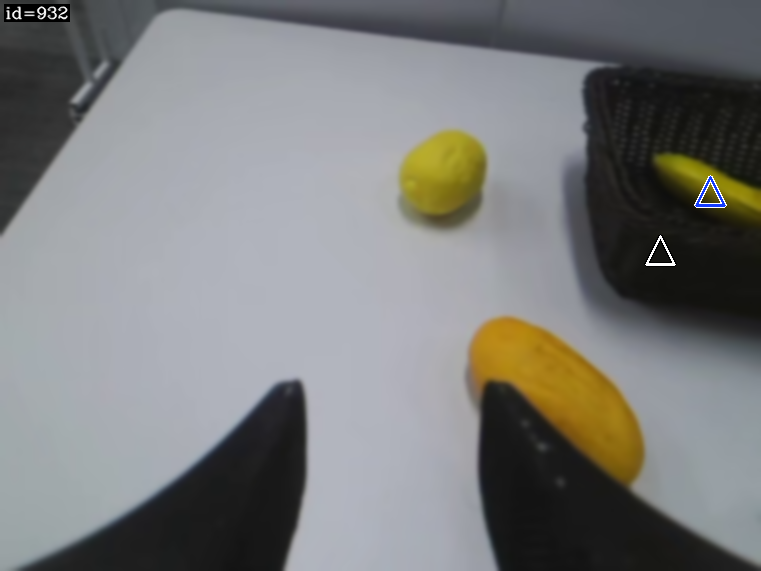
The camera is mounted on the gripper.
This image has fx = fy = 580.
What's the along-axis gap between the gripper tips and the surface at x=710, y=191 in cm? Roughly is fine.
Roughly 36 cm
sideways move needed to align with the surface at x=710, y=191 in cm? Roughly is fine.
Right by 25 cm
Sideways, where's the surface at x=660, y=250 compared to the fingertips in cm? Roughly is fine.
Right by 17 cm
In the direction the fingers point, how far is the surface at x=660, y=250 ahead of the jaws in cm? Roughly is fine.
Roughly 26 cm
